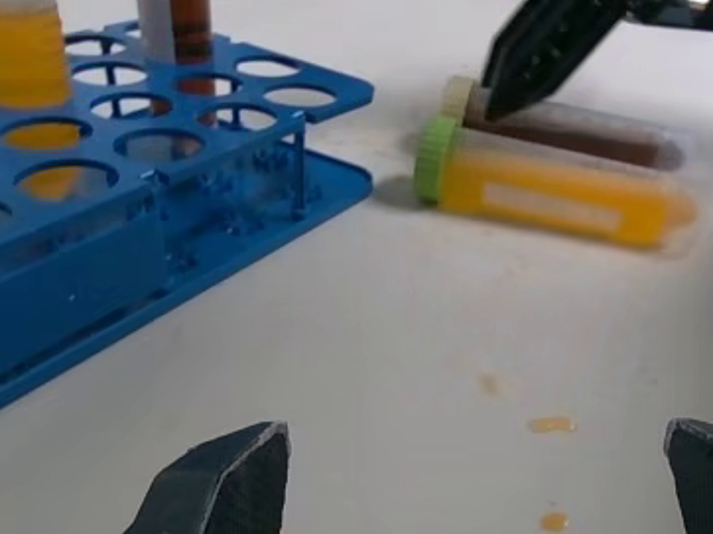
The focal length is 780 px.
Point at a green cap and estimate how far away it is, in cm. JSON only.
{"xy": [438, 140], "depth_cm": 31.1}
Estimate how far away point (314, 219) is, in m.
0.301
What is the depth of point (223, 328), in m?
0.247
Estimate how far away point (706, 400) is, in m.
0.234
